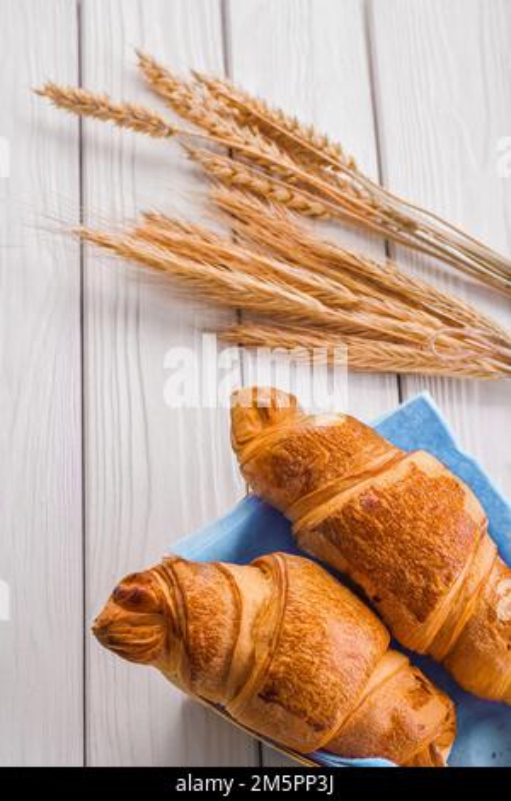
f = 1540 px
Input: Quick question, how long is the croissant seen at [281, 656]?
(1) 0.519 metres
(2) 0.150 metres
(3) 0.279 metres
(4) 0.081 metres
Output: 2
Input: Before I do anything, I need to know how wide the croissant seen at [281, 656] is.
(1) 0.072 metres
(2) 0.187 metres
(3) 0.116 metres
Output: 1
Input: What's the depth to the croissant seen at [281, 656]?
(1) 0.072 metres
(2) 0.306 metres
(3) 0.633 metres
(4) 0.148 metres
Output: 3
